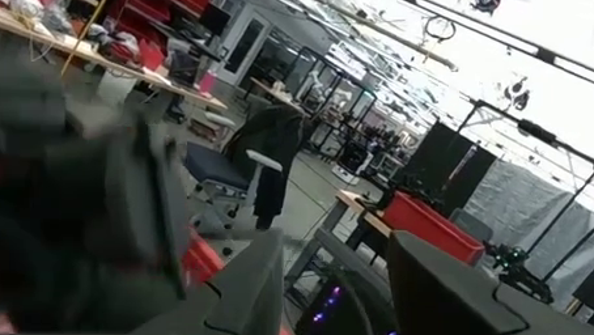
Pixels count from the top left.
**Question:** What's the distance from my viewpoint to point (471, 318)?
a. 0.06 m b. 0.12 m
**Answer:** a. 0.06 m

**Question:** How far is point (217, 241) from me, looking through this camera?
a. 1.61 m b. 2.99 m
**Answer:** b. 2.99 m

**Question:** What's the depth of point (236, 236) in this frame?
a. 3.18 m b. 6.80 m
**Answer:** a. 3.18 m

